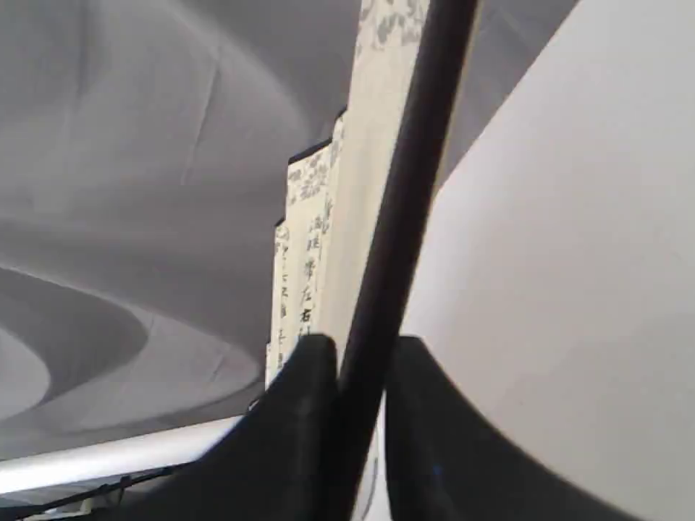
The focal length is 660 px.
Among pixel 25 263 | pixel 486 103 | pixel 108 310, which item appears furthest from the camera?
pixel 108 310

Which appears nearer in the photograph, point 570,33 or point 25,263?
point 570,33

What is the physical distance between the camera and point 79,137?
1330 mm

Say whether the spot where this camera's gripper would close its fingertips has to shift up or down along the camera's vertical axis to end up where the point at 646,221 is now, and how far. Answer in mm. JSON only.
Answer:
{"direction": "up", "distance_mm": 42}

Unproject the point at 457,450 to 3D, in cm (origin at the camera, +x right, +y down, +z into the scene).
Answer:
(1.3, 2.2, 7.7)

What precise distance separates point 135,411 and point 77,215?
102.6 centimetres

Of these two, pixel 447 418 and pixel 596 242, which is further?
pixel 596 242

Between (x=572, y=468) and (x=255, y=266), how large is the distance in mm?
1462

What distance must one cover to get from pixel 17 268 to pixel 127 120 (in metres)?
0.57

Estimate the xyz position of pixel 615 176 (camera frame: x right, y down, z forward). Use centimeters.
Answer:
(14.0, -4.4, 34.1)

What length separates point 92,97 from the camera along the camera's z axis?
1256 millimetres

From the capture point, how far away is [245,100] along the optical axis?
1.29 meters

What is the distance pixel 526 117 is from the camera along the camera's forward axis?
1.353 ft

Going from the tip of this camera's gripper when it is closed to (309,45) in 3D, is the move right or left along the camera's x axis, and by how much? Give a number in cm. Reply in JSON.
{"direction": "left", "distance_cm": 7.2}

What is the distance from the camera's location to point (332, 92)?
128.8cm

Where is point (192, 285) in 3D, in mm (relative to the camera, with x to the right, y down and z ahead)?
(-423, 67, 1812)

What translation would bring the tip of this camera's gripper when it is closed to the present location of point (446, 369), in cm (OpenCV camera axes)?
(6.7, 5.4, 34.6)

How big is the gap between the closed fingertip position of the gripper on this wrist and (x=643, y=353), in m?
0.24

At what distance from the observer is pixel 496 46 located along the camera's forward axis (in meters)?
1.22

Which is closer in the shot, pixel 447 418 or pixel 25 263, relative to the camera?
pixel 447 418

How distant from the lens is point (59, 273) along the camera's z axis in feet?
5.51

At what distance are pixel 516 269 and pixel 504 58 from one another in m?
0.95

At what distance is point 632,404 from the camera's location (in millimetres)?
322

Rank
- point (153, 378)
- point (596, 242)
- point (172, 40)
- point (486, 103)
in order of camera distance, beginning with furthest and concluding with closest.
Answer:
point (153, 378) → point (486, 103) → point (172, 40) → point (596, 242)

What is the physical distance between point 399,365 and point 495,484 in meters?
0.04

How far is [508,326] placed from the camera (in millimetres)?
411

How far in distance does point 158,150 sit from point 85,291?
22.21 inches
